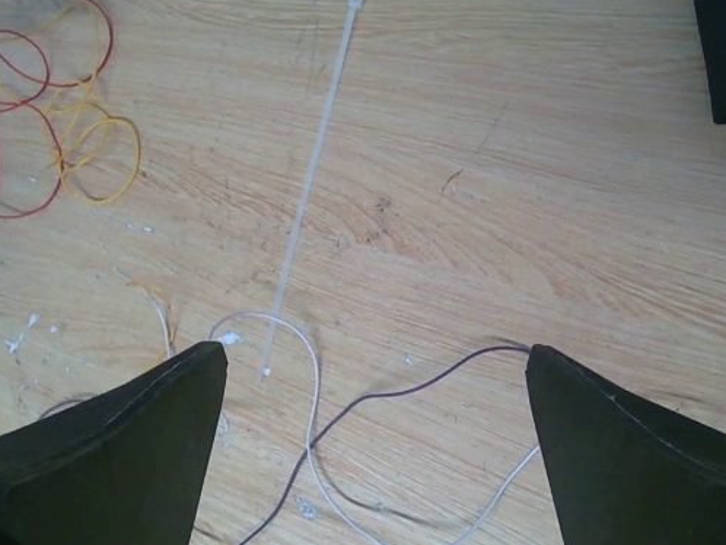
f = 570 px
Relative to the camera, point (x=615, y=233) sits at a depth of 28.2 centimetres.
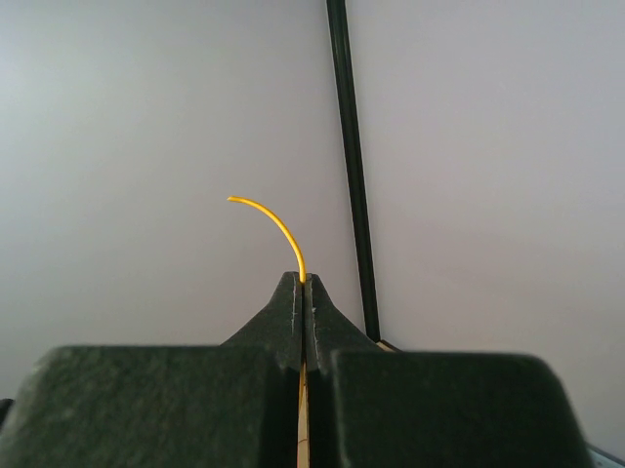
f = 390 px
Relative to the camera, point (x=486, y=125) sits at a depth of 62.4 centimetres.
